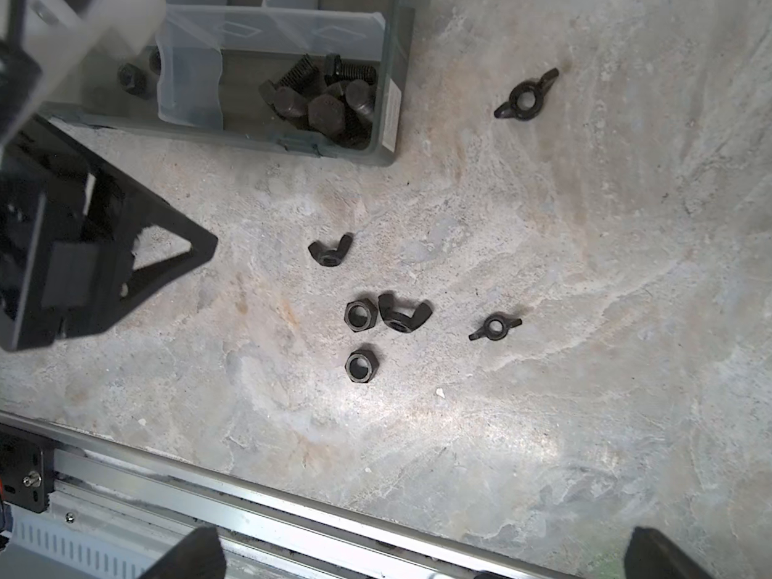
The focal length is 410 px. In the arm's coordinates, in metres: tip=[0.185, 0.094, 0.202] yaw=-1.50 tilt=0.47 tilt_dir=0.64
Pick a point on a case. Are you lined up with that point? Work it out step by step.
Case: at (235, 139)
Spot straight below the gripper: (504, 362)
Gap right in the image ~ -0.177 m
Gap up in the image ~ 0.141 m
Image right, in the arm's axes = (cos(yaw), sin(yaw)) = (cos(-1.50), sin(-1.50)) = (0.071, -0.997)
Image up, in the arm's axes = (-sin(yaw), cos(yaw)) = (0.997, 0.071)
Move = gap right * image right + gap up * image up = -0.177 * (0.071, -0.997) + 0.141 * (0.997, 0.071) = (0.128, 0.186) m
Target = tip + move = (0.185, 0.094) + (0.128, 0.186) = (0.313, 0.280) m
Length of the move = sqrt(0.128**2 + 0.186**2) = 0.226 m
Lined up (within 0.02 m)? 0.226 >= 0.02, so no
